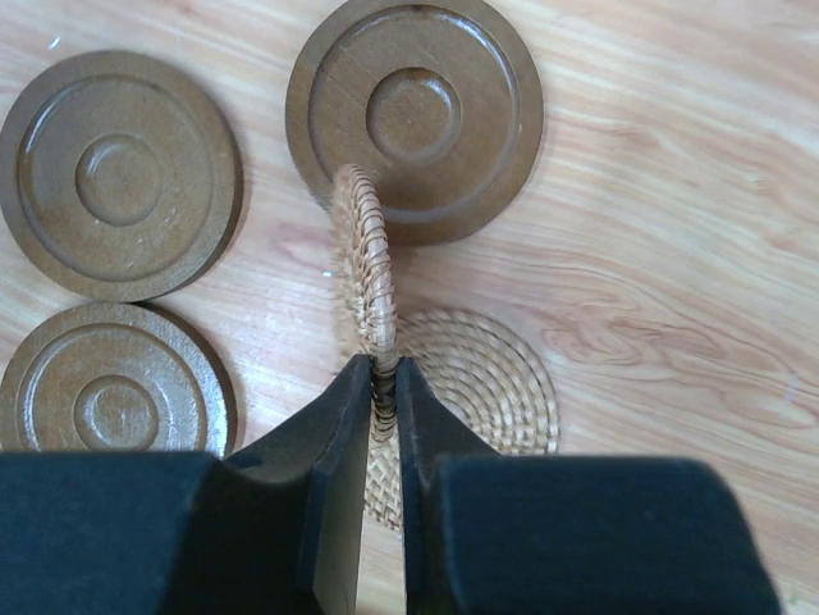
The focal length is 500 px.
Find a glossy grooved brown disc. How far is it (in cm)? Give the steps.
Location: (120, 165)
Edge pixels: (120, 51), (120, 300)
Span in the image = 300 - 51 = 249 px
Real span: about 11.0 cm
Depth = focal length * real span / span in the image = 500 * 11.0 / 249 = 22.1 cm
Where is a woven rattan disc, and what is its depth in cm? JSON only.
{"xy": [481, 370], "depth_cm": 22.8}
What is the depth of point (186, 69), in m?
0.222
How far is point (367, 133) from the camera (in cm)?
21.3
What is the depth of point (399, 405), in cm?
11.0
